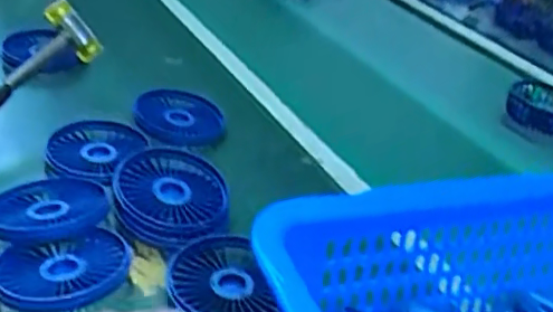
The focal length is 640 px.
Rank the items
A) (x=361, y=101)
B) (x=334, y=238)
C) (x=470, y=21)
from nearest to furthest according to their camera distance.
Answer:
1. (x=334, y=238)
2. (x=470, y=21)
3. (x=361, y=101)

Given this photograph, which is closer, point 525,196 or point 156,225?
point 525,196

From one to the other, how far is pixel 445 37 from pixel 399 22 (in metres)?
0.11

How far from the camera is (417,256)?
39.6cm

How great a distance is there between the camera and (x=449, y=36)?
1.36m

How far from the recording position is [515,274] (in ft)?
1.43

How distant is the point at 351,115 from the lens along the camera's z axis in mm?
1610

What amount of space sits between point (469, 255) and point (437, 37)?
3.248 ft

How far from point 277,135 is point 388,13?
79.5cm

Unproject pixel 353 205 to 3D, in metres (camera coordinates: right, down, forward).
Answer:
(0.043, 0.028, 0.364)

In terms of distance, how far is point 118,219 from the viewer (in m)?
0.47

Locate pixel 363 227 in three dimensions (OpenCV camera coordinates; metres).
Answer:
(0.049, 0.041, 0.366)

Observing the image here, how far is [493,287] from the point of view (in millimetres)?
430

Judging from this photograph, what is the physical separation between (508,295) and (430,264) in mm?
75

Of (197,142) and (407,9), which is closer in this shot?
(197,142)

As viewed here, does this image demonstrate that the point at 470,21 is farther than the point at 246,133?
Yes

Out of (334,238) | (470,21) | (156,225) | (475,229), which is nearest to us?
(334,238)

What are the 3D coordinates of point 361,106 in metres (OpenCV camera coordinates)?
(0.209, -0.121, 1.591)

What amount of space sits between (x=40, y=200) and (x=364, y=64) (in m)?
1.09

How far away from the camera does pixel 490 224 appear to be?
411 mm

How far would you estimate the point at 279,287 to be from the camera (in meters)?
0.31

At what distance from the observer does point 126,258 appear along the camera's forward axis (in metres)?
0.43

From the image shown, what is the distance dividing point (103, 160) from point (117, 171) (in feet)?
0.18
